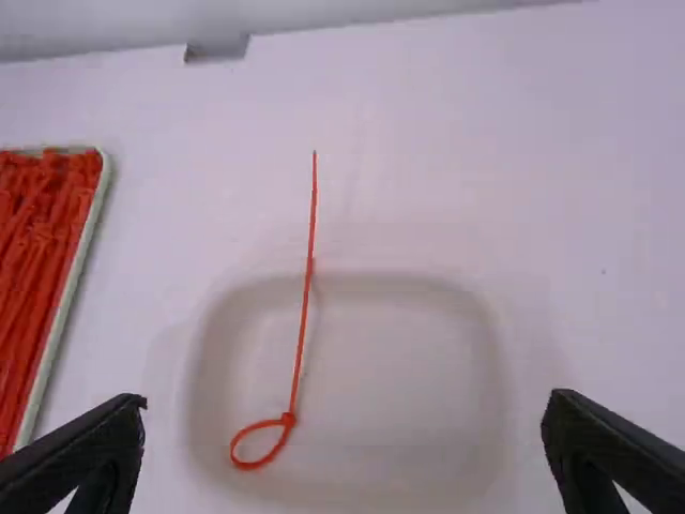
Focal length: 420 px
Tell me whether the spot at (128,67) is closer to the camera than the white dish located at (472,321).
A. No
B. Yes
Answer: A
